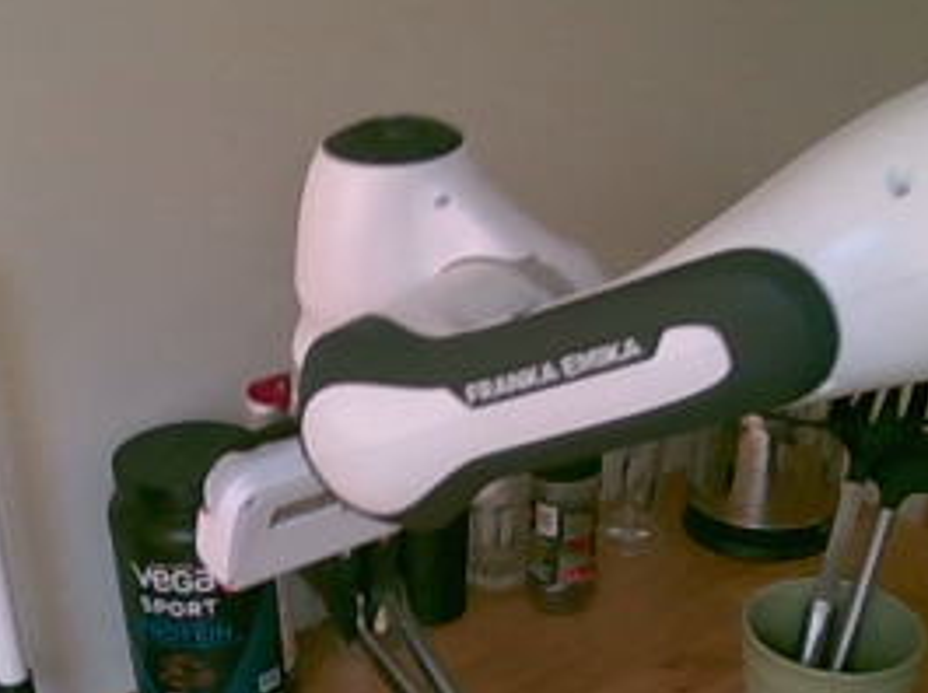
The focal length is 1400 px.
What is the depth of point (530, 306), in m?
0.655
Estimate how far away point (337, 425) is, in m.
0.619
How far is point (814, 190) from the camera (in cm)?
50.8
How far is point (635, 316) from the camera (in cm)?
52.8
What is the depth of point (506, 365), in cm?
56.6
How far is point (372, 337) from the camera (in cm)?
62.0
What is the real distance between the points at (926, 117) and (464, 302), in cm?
22.6
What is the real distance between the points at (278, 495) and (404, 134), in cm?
20.4
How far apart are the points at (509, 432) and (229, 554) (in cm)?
25.2
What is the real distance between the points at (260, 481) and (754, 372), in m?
0.328
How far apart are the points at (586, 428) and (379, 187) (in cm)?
18.2
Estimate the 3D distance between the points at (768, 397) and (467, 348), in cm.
13.1
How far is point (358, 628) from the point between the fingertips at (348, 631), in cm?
1.6
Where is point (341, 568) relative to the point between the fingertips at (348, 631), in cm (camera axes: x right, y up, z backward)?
0.0, 4.2, 6.5
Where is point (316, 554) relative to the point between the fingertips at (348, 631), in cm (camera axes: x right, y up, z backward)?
-1.2, 5.1, 9.9
